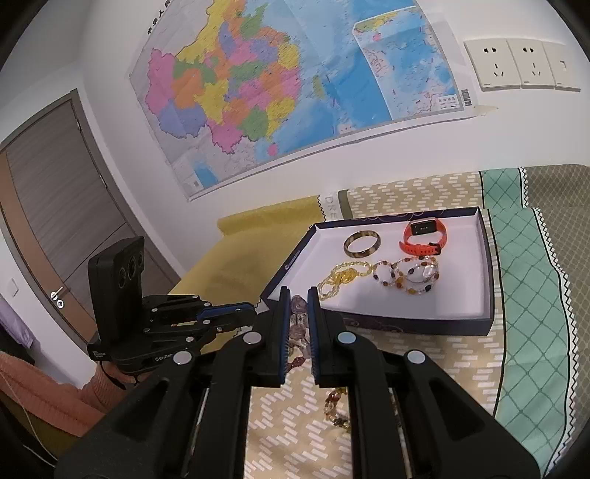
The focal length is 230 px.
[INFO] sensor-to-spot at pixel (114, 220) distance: 45.2 inches
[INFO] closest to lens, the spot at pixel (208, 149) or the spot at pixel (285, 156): the spot at pixel (285, 156)
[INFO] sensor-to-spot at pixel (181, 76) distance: 18.3 inches
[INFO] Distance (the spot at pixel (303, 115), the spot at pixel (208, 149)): 13.5 inches
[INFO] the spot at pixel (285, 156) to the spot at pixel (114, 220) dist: 53.4 inches
